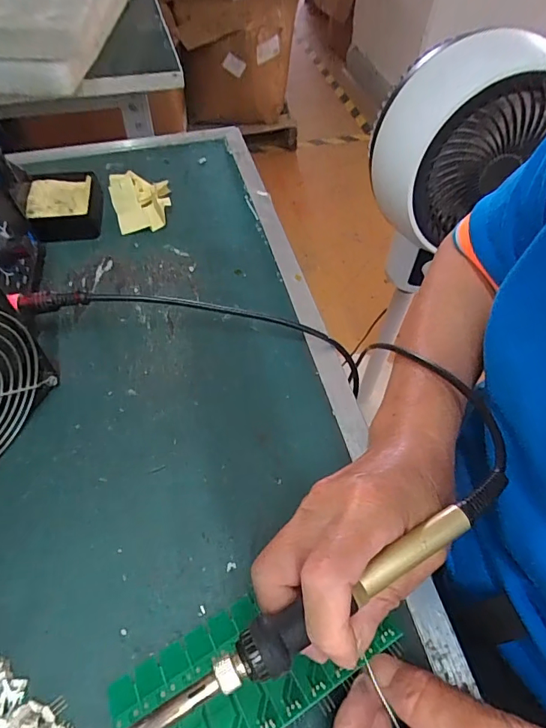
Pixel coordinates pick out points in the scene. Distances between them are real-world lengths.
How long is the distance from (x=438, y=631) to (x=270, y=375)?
192mm

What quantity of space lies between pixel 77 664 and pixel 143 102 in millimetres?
690

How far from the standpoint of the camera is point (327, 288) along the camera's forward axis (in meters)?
1.463

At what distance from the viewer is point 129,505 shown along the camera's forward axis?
0.285 metres

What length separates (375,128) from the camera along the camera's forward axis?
1.913ft

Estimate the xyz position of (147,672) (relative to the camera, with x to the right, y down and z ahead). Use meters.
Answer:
(-0.064, 0.159, 0.233)

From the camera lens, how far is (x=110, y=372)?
13.40 inches

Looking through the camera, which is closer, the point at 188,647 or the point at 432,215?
the point at 188,647

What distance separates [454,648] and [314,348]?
21.1cm

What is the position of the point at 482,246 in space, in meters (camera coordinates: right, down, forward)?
(0.149, -0.084, 0.323)

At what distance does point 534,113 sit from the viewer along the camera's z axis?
0.494m

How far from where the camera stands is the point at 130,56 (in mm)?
622

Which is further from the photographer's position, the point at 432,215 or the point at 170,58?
the point at 170,58

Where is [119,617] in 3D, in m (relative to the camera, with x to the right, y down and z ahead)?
(-0.084, 0.139, 0.249)

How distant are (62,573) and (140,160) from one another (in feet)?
1.356

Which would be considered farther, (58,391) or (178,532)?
(58,391)

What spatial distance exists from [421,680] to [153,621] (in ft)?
0.459

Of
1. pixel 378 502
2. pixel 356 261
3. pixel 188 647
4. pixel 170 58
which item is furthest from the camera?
pixel 356 261

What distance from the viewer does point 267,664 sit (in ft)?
0.592

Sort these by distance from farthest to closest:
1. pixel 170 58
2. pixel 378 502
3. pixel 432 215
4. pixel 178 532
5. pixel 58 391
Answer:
pixel 170 58 → pixel 432 215 → pixel 58 391 → pixel 178 532 → pixel 378 502

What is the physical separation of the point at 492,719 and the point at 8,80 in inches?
28.48

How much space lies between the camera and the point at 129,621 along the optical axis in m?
0.248

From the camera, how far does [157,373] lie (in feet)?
1.122
